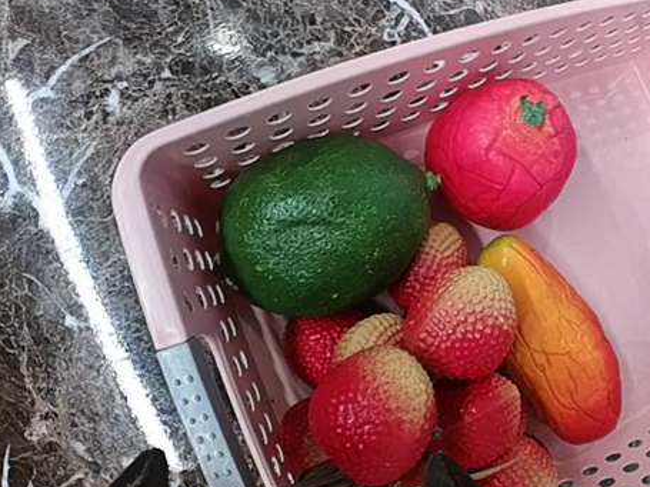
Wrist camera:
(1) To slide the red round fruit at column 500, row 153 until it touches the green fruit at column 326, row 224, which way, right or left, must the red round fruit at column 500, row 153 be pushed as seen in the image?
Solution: Left.
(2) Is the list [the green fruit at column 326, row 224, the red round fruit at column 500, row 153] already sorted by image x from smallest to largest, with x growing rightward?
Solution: Yes.
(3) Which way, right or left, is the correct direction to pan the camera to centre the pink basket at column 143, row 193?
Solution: Left.
